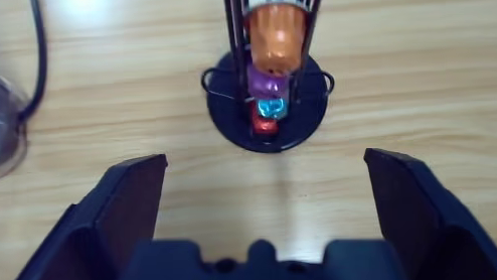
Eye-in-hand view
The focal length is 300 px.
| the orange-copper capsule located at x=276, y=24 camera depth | 14.0 cm. |
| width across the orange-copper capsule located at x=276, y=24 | 2.6 cm. |
